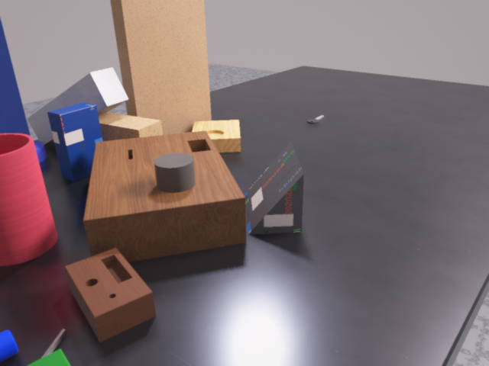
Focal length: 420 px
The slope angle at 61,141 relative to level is 89°.
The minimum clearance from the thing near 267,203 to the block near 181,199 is 0.5 centimeters.
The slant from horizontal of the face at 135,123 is 0°.
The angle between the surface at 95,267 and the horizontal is 0°.
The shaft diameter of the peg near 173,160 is 3.8 centimeters.
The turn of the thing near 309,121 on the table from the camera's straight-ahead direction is 28°.
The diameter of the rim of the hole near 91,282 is 0.9 centimeters.
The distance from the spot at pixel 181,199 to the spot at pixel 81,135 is 22.5 centimeters.
